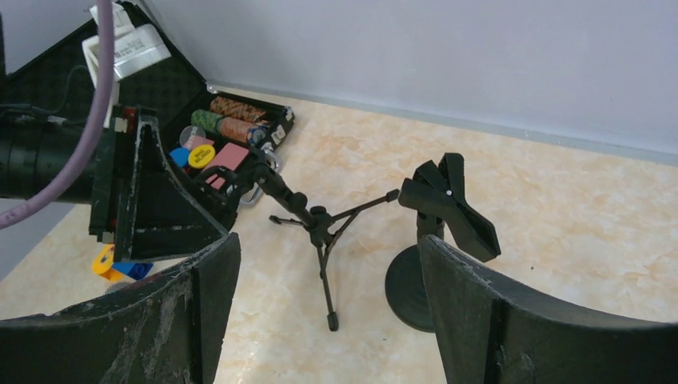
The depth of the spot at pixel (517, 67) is 48.0 centimetres.
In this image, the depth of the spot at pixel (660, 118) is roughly 44.8 centimetres.
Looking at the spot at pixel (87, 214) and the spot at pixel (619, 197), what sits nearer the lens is the spot at pixel (619, 197).
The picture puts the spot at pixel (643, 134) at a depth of 47.4 centimetres.
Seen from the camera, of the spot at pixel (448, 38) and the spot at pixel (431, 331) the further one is the spot at pixel (448, 38).
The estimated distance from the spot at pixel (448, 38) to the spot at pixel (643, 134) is 30.2 centimetres.
